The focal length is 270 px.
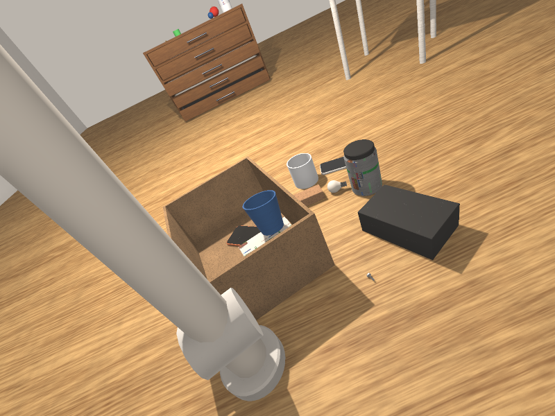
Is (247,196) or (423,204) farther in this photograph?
(247,196)

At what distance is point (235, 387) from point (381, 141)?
2.766 ft

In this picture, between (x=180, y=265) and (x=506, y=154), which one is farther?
(x=506, y=154)

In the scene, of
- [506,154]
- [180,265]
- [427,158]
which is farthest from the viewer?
[427,158]

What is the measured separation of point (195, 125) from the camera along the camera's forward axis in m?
2.027

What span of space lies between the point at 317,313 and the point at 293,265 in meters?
0.107

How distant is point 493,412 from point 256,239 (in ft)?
1.643

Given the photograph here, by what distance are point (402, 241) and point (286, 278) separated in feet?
0.861

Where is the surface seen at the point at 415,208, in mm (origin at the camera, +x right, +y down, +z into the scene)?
(298, 1, 582)

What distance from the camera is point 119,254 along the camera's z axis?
291mm

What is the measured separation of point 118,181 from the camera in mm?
294

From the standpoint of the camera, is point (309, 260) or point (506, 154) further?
point (506, 154)

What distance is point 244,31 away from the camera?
2032 millimetres

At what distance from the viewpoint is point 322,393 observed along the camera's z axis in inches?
17.70

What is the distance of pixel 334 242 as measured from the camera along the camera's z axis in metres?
0.683

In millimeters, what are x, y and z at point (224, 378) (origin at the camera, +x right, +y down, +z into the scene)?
(-97, 313, 492)

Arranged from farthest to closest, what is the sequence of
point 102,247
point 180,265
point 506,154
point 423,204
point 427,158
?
point 427,158 > point 506,154 > point 423,204 > point 180,265 > point 102,247

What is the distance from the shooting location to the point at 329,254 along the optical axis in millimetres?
604

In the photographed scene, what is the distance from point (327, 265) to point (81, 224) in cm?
48.4

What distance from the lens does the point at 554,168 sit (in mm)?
606

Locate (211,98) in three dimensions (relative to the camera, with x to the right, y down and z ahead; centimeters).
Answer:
(-52.3, -86.2, 212.4)

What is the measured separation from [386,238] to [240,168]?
1.556 ft

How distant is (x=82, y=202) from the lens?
25.7 cm
